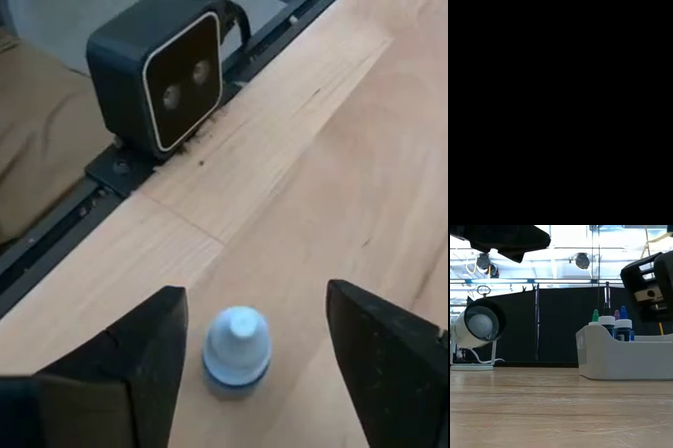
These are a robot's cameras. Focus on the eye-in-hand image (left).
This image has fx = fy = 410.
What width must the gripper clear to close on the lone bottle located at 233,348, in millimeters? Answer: 22 mm.
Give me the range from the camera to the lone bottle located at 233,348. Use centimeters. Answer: 11.6 cm.
